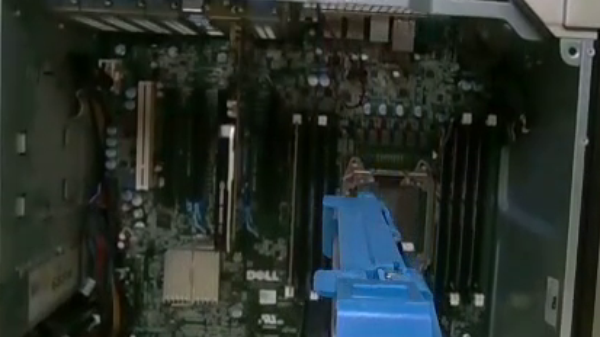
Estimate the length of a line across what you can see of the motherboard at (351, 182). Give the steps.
True size ≈ 31.1 cm
Edges: (117, 199), (494, 172)
Apparent size = √((494 - 117)² + (199 - 172)²) = 378 px
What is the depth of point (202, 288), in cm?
47.3
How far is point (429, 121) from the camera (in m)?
0.477
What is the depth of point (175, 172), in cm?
46.9
